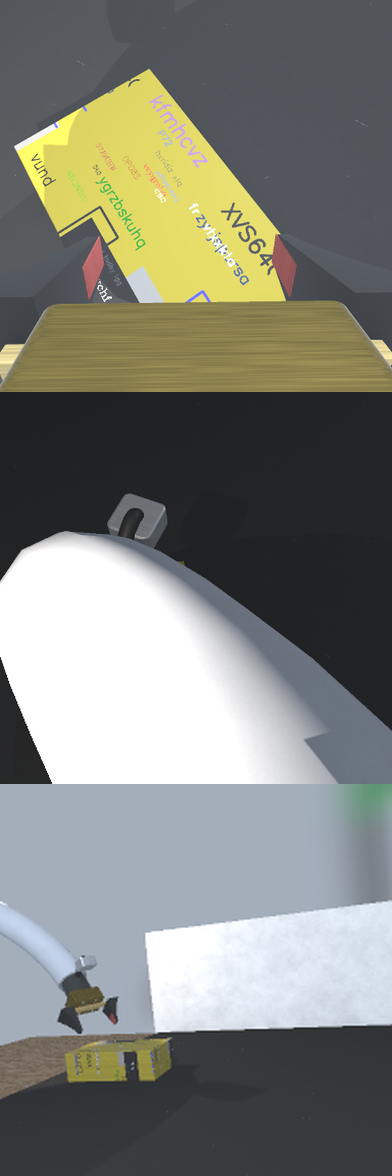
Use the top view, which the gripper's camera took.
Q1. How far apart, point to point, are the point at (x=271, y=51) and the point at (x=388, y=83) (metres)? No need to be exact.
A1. 0.13 m.

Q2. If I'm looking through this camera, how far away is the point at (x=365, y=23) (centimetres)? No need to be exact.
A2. 32 cm.

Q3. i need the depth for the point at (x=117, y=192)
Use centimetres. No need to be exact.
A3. 19 cm.

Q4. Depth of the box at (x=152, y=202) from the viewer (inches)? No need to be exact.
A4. 7 in.

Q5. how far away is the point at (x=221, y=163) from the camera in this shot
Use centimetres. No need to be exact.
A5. 20 cm.

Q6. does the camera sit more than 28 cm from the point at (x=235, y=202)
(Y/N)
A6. N.

